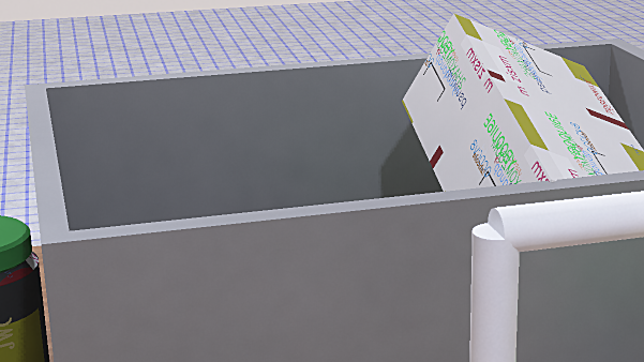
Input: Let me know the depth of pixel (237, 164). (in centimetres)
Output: 79.2 cm
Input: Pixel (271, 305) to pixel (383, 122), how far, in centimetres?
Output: 27.6 cm
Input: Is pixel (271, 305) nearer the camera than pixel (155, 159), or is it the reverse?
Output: pixel (271, 305)
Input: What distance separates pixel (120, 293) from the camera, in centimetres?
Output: 53.3 cm
